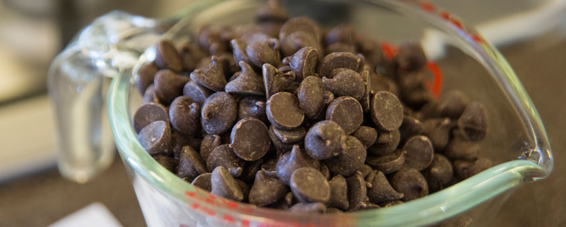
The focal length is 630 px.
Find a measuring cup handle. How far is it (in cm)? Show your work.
Position in the image: (91, 89)
Opposite edges: (64, 176), (118, 11)
Size in pixels = √((118 - 64)² + (176 - 11)²) = 174 px
Real size ≈ 5.6 cm
Distance from the camera = focal length · real size / size in pixels = 630 · 5.6 / 174 = 20.3 cm
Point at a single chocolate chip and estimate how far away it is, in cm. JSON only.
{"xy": [324, 140], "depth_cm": 14.3}
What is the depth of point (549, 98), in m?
0.248
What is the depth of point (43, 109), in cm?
25.2
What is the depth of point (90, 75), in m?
0.200
